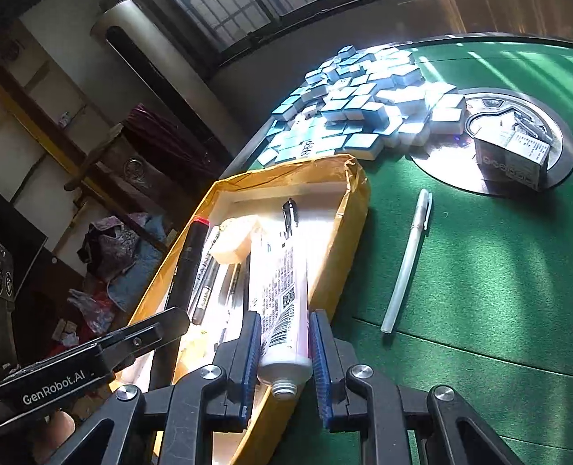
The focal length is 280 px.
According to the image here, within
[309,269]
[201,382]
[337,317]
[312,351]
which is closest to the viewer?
[201,382]

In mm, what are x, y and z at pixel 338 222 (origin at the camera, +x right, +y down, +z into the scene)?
(40, -8, 212)

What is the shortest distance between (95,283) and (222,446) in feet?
5.493

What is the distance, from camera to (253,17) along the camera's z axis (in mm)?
1443

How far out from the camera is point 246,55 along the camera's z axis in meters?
1.482

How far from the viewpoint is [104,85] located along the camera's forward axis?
132.9 centimetres

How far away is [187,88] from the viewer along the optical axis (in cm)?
157.4

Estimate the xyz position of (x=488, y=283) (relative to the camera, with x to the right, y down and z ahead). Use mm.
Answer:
(152, 36, 165)

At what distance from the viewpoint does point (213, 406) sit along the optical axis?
0.066 metres

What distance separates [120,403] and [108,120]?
1.953m

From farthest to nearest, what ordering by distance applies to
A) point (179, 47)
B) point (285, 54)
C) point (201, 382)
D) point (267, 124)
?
point (179, 47) > point (285, 54) > point (267, 124) > point (201, 382)

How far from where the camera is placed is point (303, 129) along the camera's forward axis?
433mm

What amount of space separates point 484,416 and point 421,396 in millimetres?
114

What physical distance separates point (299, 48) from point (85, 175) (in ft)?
4.120

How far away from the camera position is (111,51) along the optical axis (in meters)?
1.242

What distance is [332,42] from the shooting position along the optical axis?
3.932 feet

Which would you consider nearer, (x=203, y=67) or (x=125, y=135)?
(x=125, y=135)

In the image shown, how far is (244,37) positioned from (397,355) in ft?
6.589

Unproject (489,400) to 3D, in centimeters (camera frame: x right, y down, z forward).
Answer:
(13.1, 10.4, 11.6)

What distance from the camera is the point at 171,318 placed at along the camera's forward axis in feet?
0.502

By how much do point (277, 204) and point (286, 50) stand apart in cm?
143.3

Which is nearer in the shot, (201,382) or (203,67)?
(201,382)

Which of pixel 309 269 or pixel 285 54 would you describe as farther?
pixel 285 54
